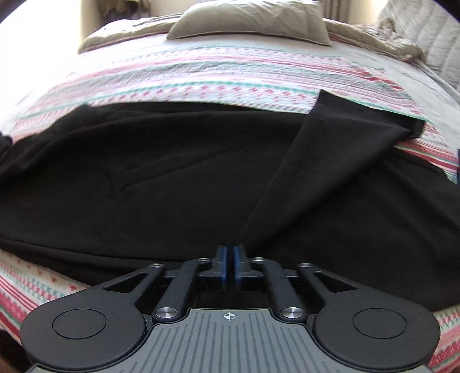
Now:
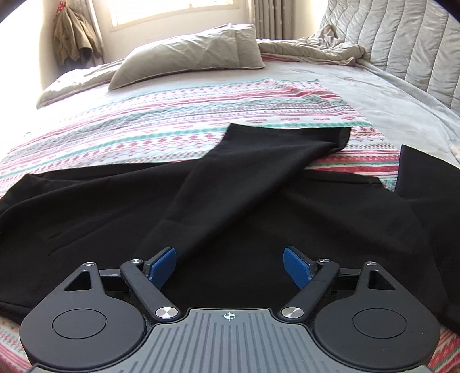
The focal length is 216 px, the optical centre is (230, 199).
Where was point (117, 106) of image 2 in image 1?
[183, 52]
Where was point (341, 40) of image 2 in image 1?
[399, 36]
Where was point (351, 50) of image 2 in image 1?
[409, 48]
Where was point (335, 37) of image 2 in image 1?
[393, 32]
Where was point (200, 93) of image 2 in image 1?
[275, 55]
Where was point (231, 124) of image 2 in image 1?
[321, 90]
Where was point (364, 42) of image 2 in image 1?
[422, 44]
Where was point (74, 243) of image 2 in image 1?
[164, 177]
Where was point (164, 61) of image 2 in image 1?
[230, 20]
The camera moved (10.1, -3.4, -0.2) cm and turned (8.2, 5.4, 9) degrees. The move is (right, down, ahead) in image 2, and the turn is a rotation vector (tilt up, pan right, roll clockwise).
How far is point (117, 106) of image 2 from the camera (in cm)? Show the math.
Same point in image 1: (183, 52)
Lens distortion: too large to triangulate
Depth by eye ~ 54.0 cm
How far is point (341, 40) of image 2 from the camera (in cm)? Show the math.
Same point in image 1: (399, 36)
Lens distortion: too large to triangulate
Depth by eye ~ 90.1 cm
